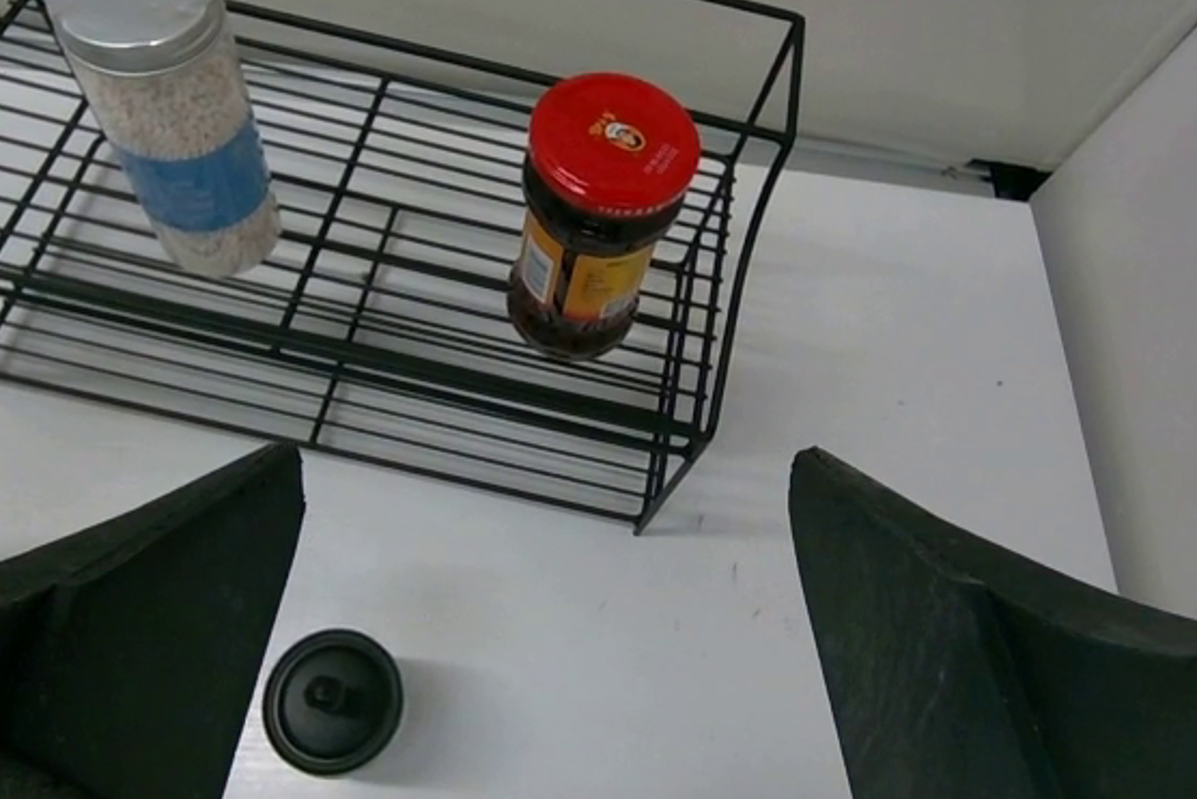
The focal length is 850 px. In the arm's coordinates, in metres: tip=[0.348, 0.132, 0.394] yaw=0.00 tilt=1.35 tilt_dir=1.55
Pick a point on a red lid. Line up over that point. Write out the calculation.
Red lid: pixel (614, 143)
Going straight down, the gripper lands at: (498, 695)
Error right in the picture ~ 0.030 m
Error up in the picture ~ 0.167 m
Picture right, in the arm's axes = (cos(yaw), sin(yaw)) = (cos(0.00), sin(0.00)) = (1.000, 0.000)
Picture up, in the arm's axes = (-sin(yaw), cos(yaw)) = (0.000, 1.000)
Move = error right * picture right + error up * picture up = 0.030 * (1.000, 0.000) + 0.167 * (0.000, 1.000) = (0.030, 0.167) m
Goal = tip + move = (0.348, 0.132) + (0.030, 0.167) = (0.378, 0.299) m
Distance to move = sqrt(0.030**2 + 0.167**2) = 0.170 m
Lined up to begin with (within 0.02 m)? 0.170 >= 0.02, so no
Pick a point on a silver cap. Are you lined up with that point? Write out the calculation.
Silver cap: pixel (136, 7)
Going straight down, the gripper lands at: (498, 695)
Error right in the picture ~ -0.144 m
Error up in the picture ~ 0.194 m
Picture right, in the arm's axes = (cos(yaw), sin(yaw)) = (cos(0.00), sin(0.00)) = (1.000, 0.000)
Picture up, in the arm's axes = (-sin(yaw), cos(yaw)) = (0.000, 1.000)
Move = error right * picture right + error up * picture up = -0.144 * (1.000, 0.000) + 0.194 * (0.000, 1.000) = (-0.144, 0.194) m
Goal = tip + move = (0.348, 0.132) + (-0.144, 0.194) = (0.204, 0.326) m
Distance to move = sqrt((-0.144)**2 + 0.194**2) = 0.242 m
Lined up (within 0.02 m)? 0.242 >= 0.02, so no
